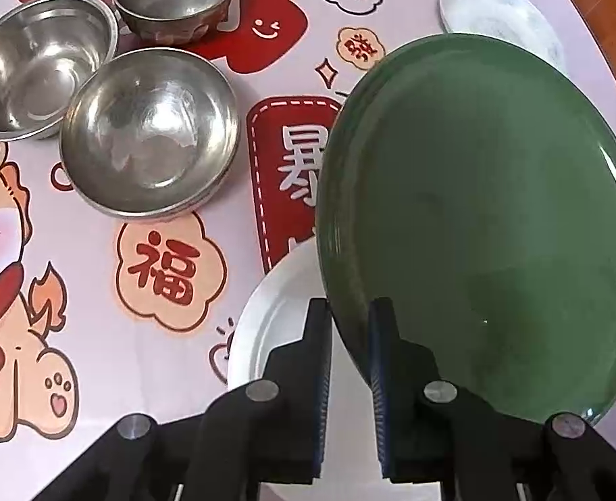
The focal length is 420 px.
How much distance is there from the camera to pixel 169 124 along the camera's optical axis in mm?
275

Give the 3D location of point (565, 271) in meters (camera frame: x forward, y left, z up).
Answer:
(0.160, -0.113, -0.012)

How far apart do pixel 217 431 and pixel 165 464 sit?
13 mm

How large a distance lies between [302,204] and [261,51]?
15.3 centimetres

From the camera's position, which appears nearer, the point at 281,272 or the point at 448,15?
the point at 281,272

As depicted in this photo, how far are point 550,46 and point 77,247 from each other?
21.58 inches

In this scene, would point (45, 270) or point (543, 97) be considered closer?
point (543, 97)

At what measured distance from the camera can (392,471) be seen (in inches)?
2.70

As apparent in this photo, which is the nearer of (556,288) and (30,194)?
(556,288)

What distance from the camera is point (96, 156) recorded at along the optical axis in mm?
242

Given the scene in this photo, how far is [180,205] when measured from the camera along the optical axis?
233 millimetres

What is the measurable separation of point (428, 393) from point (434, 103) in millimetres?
120

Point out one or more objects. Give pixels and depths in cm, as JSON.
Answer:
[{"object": "white plate", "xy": [279, 330], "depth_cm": 27.6}, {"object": "green plate", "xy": [482, 222], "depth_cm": 15.6}]

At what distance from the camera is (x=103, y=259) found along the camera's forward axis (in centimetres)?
27.7

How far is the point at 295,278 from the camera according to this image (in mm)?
281

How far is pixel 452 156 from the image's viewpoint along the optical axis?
156mm

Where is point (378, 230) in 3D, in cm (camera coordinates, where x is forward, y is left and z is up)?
(14.4, -2.5, 0.7)

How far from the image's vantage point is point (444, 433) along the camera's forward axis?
0.07 m
